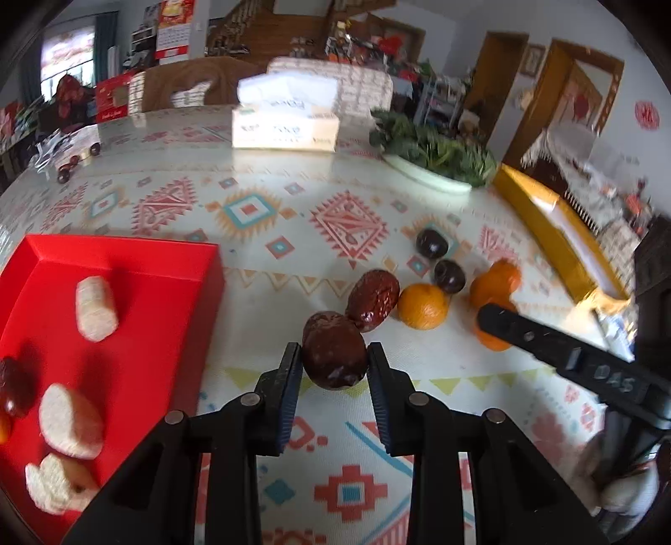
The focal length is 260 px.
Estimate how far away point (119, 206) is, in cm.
19.3
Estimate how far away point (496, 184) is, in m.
0.407
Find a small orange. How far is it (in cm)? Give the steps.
Pixel: (422, 307)
Edges: (417, 329), (428, 284)
Apparent size = √((428 - 417)² + (329 - 284)²) = 46 px
True size ≈ 2.8 cm
Depth = focal length × true size / apparent size = 260 × 2.8 / 46 = 15.8 cm
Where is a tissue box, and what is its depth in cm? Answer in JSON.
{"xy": [287, 123], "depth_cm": 27.7}
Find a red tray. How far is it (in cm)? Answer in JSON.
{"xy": [145, 371], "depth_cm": 11.1}
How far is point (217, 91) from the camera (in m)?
0.569
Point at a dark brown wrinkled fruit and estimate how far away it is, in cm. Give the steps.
Pixel: (373, 297)
Edges: (354, 285), (389, 312)
Apparent size = √((389 - 354)² + (312 - 285)²) = 44 px
True size ≈ 2.6 cm
Depth = focal length × true size / apparent size = 260 × 2.6 / 44 = 15.4 cm
